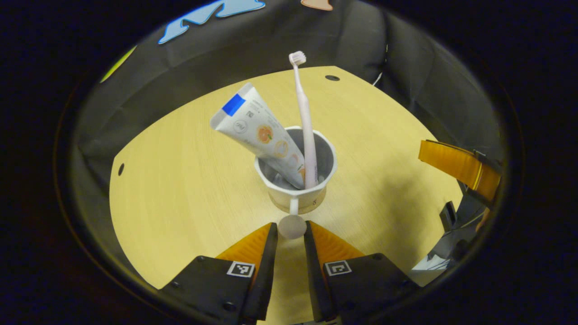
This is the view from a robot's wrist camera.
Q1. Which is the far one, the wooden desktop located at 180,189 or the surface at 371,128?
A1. The surface at 371,128.

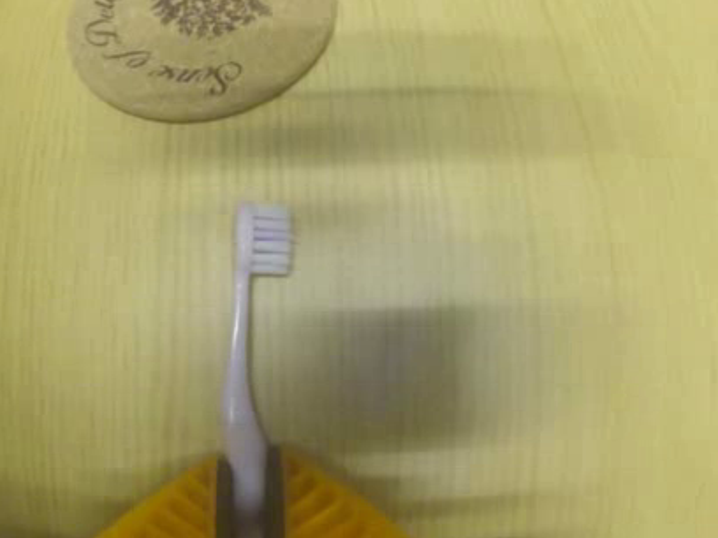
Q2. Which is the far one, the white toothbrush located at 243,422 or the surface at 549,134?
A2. The surface at 549,134.

